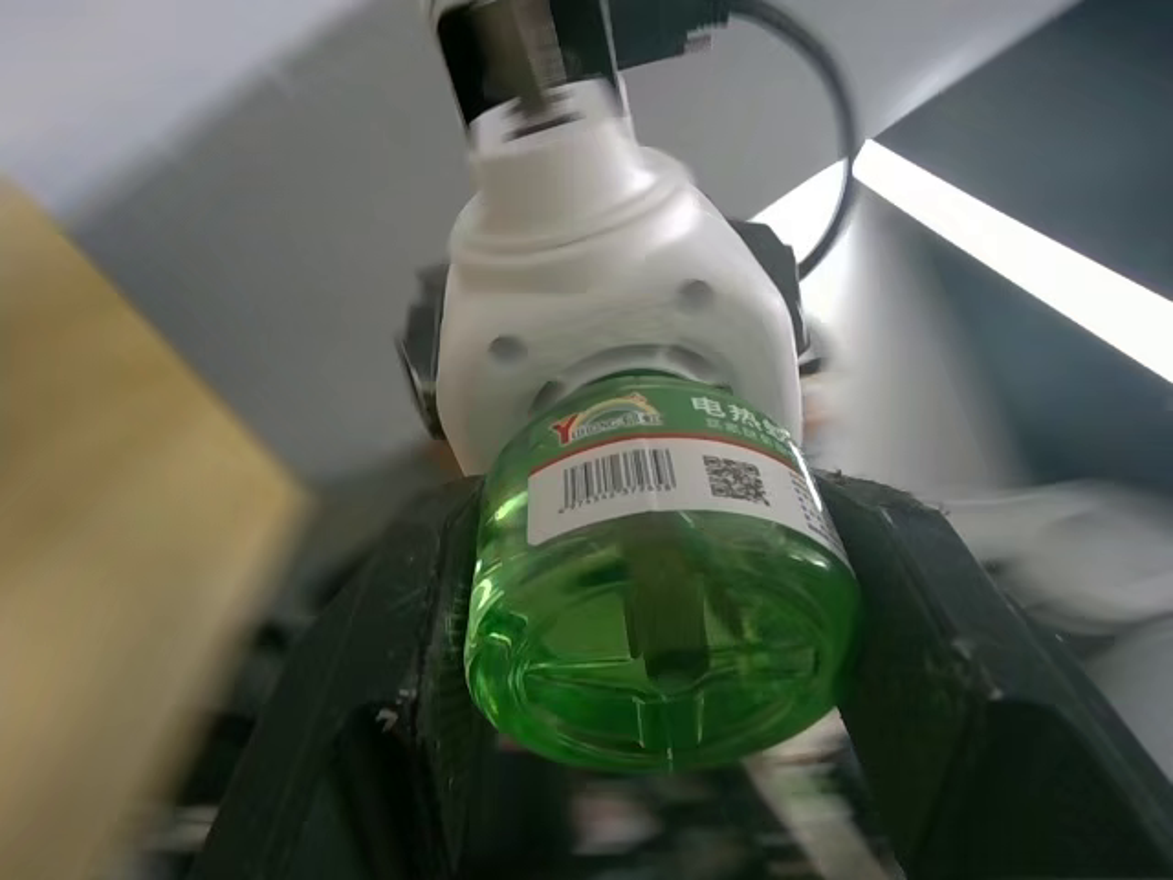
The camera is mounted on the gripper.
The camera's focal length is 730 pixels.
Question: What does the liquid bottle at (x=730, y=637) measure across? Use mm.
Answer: 38

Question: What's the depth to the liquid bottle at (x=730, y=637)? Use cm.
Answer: 7.2

